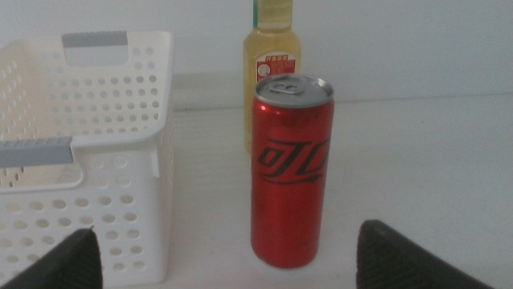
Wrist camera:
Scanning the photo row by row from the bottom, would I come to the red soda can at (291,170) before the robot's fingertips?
Nope.
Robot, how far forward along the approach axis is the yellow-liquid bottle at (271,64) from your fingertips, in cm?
33.6 centimetres.
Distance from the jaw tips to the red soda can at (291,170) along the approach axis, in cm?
15.8 centimetres.
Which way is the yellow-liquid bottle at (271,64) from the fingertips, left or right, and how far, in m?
0.055 metres right.
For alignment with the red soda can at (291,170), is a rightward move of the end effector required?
Yep.
